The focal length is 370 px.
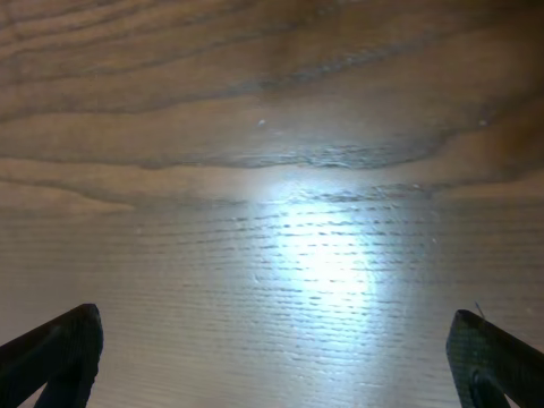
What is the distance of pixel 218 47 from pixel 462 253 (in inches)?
4.82

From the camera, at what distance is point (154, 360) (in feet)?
0.773

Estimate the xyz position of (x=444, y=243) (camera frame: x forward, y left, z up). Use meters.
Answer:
(0.142, -0.068, -0.015)

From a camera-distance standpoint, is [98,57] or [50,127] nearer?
[98,57]

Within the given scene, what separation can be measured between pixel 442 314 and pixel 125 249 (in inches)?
6.30

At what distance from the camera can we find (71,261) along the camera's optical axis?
0.713 feet

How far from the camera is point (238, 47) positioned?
0.134 m

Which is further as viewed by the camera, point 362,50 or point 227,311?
point 227,311

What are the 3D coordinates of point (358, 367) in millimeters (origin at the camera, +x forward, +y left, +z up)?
(184, -44, -82)

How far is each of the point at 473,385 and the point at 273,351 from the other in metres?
0.128

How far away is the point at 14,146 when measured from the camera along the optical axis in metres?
0.192

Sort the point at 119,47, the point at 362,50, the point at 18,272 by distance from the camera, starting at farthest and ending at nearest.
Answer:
the point at 18,272 > the point at 119,47 > the point at 362,50

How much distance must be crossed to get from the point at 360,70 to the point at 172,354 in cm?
19.4

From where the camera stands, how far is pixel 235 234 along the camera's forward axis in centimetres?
17.2

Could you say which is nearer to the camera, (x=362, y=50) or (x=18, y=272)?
(x=362, y=50)

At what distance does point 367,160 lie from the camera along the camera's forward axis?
0.452 feet

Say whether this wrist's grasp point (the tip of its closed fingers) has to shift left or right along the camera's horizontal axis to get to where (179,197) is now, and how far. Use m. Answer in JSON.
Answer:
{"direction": "left", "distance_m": 0.044}

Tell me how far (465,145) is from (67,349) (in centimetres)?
13.1

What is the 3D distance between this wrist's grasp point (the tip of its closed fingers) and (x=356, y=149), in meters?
0.076

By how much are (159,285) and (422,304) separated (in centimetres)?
13.5

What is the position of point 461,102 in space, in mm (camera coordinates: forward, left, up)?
(120, -63, 33)

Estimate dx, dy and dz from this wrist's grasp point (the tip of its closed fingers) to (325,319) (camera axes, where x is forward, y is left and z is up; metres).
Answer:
(0.082, -0.025, -0.021)

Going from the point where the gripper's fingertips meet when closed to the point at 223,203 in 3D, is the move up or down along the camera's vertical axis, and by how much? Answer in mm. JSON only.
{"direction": "up", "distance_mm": 35}

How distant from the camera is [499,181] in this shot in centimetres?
12.7

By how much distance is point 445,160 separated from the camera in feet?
0.423

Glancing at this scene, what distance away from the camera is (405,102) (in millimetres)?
125

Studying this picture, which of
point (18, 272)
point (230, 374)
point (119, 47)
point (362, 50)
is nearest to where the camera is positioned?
point (362, 50)
